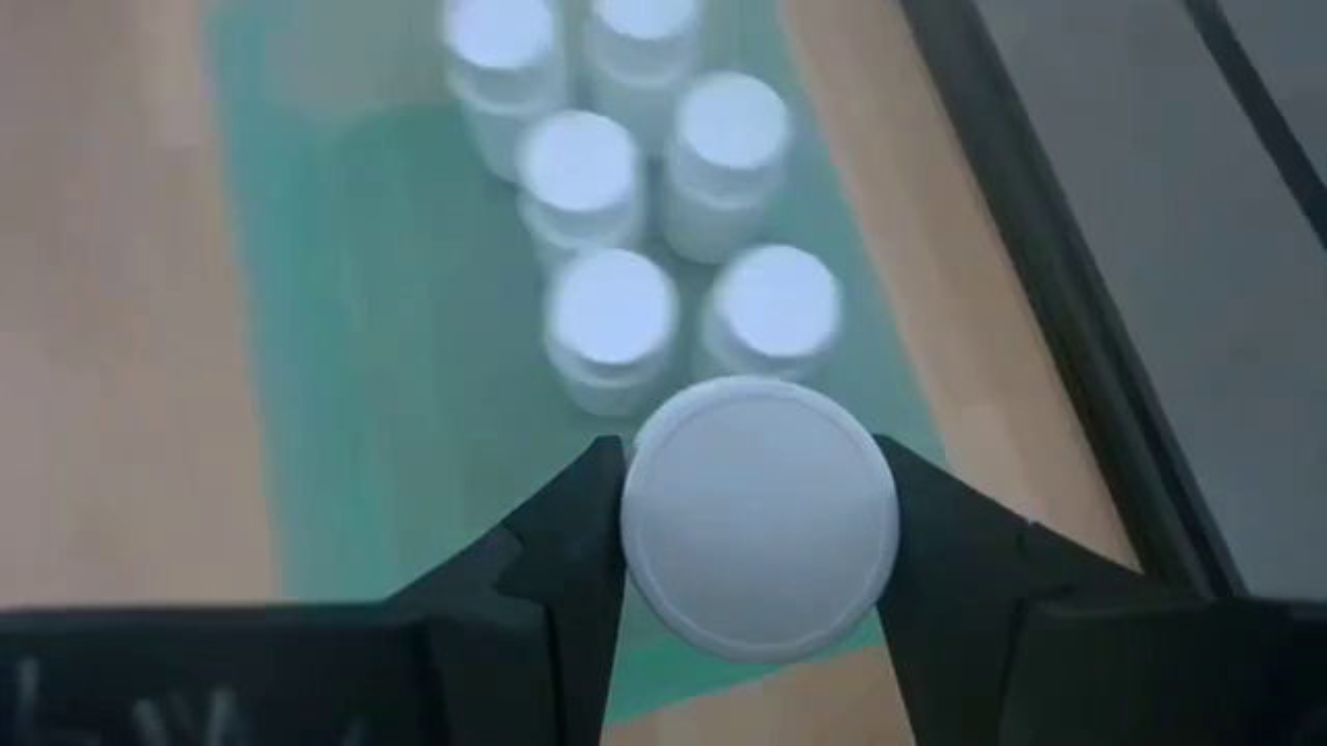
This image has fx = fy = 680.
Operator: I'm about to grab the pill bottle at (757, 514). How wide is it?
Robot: 3.4 cm
